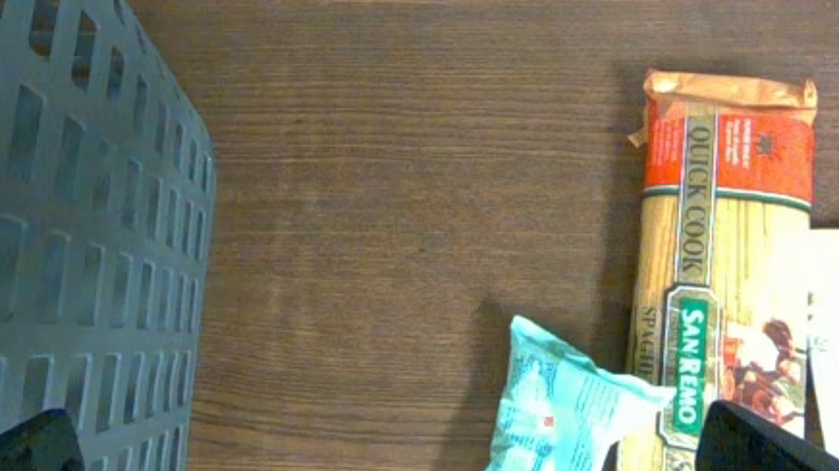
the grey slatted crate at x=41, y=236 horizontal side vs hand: Left.
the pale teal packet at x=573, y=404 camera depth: 12.1 inches.
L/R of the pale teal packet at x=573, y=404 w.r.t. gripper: Right.
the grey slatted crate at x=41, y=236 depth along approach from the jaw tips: 3.6 inches.
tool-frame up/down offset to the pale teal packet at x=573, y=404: Down by 5.7 inches.
